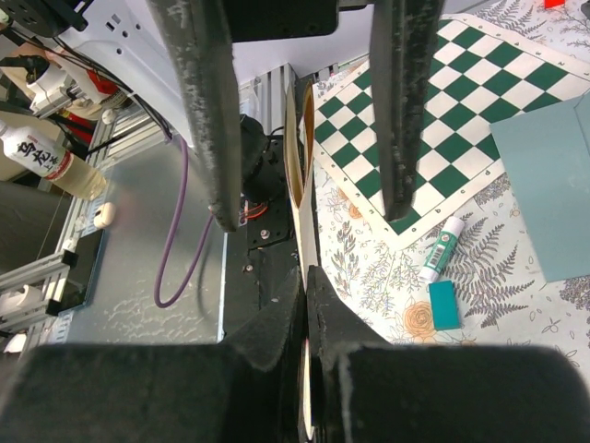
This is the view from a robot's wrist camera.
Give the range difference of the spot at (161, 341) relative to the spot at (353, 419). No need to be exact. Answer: around 57 cm
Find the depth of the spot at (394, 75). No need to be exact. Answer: around 9 cm
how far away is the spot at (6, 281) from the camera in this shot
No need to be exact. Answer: around 87 cm
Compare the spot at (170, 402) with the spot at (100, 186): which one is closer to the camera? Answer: the spot at (170, 402)
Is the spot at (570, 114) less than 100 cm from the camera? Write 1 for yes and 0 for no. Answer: 1
